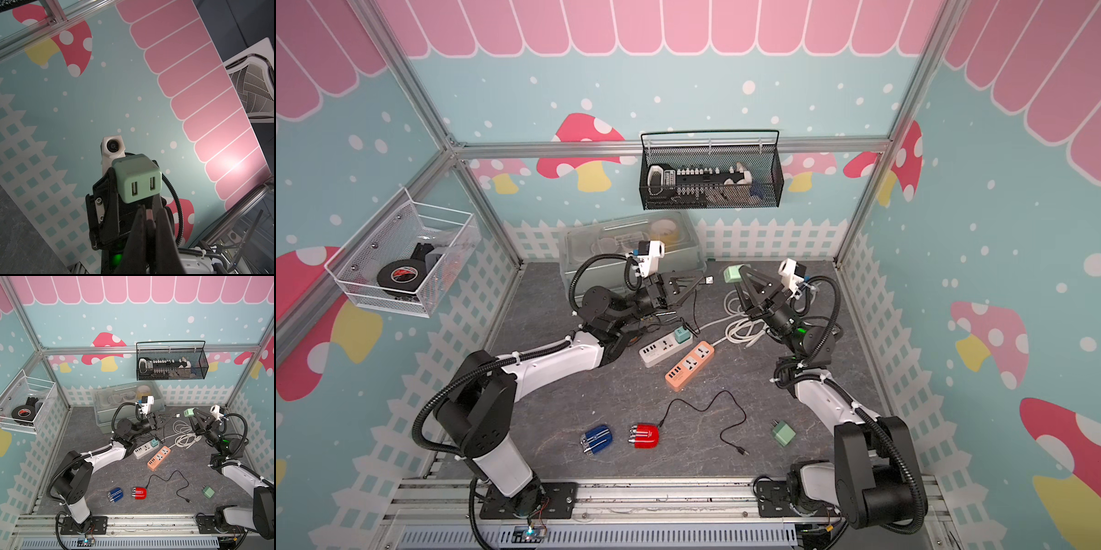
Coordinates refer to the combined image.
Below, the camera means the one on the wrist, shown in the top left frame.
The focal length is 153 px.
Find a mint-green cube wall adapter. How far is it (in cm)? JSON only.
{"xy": [138, 178], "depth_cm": 15.0}
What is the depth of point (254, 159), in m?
0.73
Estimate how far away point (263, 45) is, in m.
1.55
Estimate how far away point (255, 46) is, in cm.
163.4
